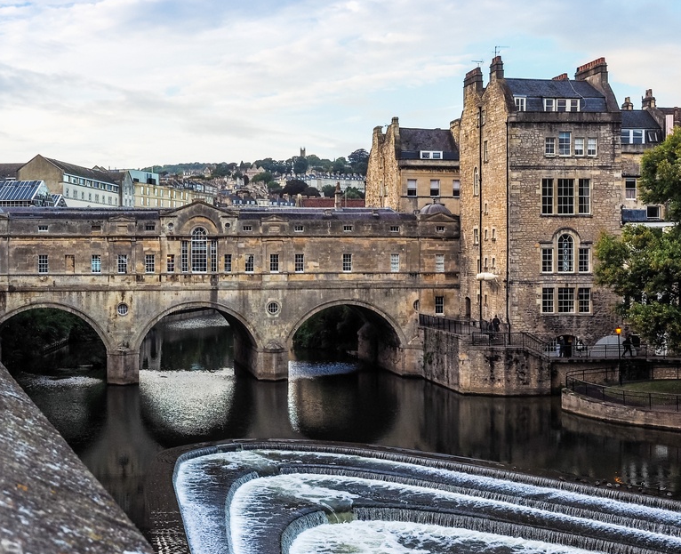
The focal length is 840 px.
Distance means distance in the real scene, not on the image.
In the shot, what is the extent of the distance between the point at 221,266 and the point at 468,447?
62.9 ft

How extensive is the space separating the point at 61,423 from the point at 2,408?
107ft

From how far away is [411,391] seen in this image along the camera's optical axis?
44.8 m

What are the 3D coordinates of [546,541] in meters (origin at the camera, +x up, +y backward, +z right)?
(-6.86, -22.20, 5.34)

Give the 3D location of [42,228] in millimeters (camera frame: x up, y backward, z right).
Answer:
(2612, -44641, -15941)

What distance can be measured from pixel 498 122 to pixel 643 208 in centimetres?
1268

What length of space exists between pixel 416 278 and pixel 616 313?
518 inches

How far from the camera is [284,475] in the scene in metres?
27.8

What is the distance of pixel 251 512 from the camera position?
2372 centimetres

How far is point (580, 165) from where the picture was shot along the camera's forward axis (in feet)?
149

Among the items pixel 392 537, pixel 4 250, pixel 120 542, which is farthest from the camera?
pixel 4 250

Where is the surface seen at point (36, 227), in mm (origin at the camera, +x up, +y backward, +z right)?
(2658, -44602, -16215)

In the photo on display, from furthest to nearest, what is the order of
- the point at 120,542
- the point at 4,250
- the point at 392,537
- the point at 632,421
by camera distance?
the point at 4,250, the point at 632,421, the point at 392,537, the point at 120,542

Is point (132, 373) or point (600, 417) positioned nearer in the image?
point (600, 417)

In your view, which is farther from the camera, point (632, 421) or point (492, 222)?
point (492, 222)

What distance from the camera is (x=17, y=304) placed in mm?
44390

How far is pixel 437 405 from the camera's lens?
41338 mm

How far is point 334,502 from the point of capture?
24498mm

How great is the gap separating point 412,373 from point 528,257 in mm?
9572

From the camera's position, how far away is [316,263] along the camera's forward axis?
4779cm

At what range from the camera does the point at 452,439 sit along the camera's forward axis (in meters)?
34.5

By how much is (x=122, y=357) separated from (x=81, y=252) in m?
6.02
